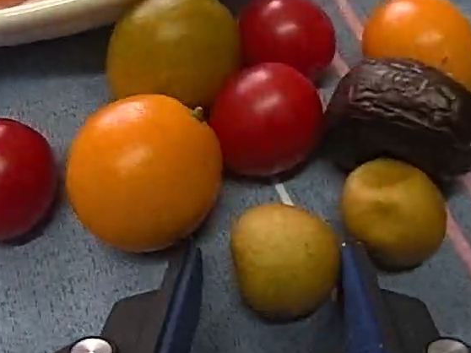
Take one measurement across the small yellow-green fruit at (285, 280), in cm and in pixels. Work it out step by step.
True size: about 2.8 cm
Edges: (285, 203), (285, 322)
Apparent size = 322 - 203 = 119 px
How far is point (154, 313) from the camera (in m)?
0.089
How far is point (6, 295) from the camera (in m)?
0.121
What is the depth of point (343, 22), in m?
0.182
